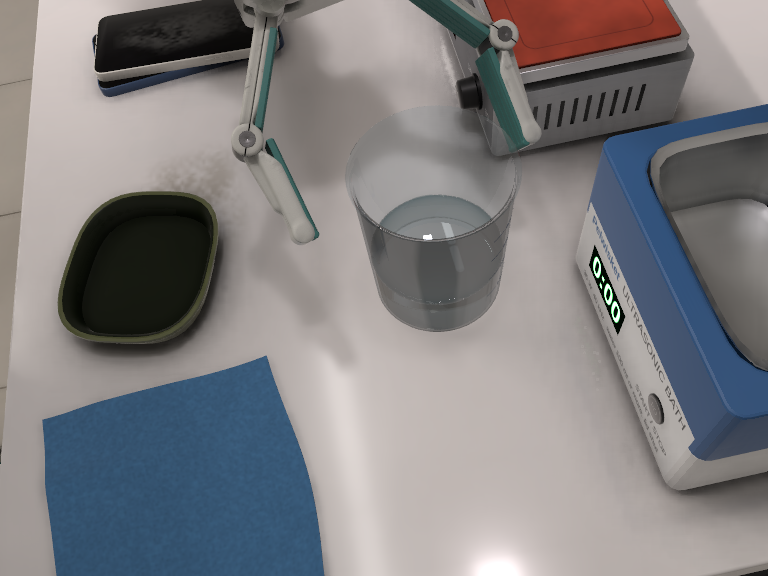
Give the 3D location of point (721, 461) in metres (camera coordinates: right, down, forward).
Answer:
(0.159, 0.082, 0.346)

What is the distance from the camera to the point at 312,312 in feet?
1.518

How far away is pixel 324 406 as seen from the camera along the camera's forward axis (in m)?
0.429

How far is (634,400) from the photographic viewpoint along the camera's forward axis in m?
0.405

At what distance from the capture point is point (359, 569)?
0.381 metres

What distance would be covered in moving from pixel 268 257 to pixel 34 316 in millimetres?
156

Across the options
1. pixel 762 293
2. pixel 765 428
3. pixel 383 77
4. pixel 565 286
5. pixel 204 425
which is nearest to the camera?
pixel 765 428

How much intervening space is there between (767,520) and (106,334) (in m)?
0.382

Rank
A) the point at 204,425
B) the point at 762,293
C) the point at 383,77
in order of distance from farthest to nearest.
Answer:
the point at 383,77
the point at 204,425
the point at 762,293

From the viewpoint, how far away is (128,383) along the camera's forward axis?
44.8 cm

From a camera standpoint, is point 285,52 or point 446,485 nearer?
point 446,485

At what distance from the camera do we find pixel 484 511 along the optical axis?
391mm

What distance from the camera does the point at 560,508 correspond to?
0.388 metres

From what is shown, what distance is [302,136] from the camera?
1.771 feet

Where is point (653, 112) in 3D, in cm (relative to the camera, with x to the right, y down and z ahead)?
(18.3, -11.9, 50.1)

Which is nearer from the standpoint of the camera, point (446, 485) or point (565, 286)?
point (446, 485)

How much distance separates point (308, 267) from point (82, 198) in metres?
0.181

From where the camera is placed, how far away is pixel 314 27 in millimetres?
600

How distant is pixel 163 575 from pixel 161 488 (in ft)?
0.154

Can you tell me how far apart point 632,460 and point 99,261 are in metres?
0.357

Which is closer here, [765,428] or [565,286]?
[765,428]

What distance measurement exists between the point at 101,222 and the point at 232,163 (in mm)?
100

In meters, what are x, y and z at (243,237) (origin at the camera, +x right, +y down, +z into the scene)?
(-0.095, -0.034, 0.497)
